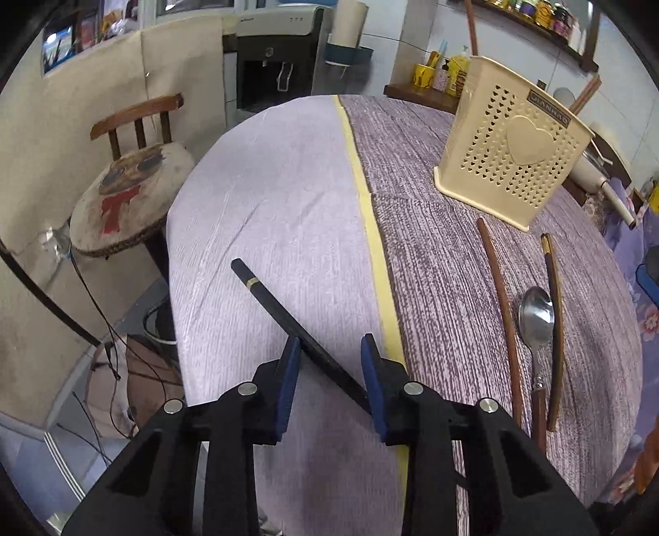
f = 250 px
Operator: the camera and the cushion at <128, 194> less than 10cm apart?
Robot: No.
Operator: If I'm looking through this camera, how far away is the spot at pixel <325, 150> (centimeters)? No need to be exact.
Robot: About 26cm.
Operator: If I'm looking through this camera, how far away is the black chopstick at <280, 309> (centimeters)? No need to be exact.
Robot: About 14cm.
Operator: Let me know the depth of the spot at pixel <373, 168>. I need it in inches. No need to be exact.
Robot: About 10in.
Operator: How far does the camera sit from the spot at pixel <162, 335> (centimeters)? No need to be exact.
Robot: About 67cm.
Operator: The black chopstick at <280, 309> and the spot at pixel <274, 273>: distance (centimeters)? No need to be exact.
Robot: About 3cm.
